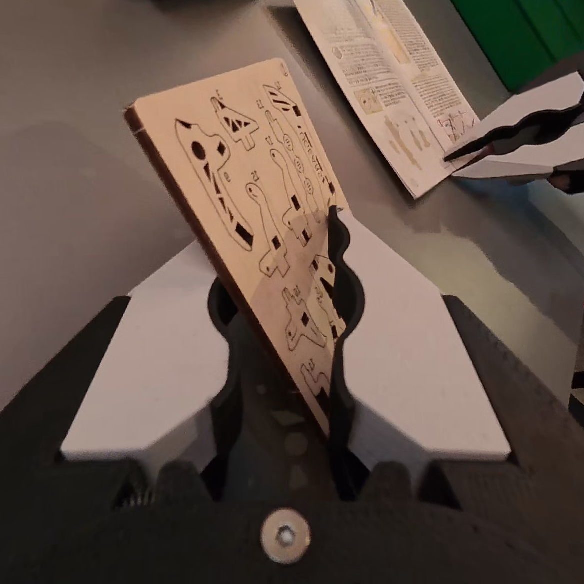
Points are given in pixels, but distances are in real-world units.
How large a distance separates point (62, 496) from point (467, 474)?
0.058 meters

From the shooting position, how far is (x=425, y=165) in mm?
281

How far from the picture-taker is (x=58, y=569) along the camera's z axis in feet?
0.162

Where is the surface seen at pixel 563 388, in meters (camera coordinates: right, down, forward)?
(0.194, 0.067, 0.300)

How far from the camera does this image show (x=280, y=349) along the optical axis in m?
0.113

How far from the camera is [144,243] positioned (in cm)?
15.4

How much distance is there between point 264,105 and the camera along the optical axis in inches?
4.80

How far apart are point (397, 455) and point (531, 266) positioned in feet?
1.070

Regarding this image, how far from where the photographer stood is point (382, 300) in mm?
93

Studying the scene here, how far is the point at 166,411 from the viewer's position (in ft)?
0.230

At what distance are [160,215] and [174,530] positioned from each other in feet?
0.426

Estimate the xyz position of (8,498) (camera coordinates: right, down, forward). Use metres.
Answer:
(-0.040, 0.028, 0.059)

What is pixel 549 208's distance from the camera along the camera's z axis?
0.396 metres

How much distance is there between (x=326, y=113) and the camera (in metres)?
0.241

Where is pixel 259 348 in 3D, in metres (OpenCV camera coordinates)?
(-0.014, 0.022, 0.169)
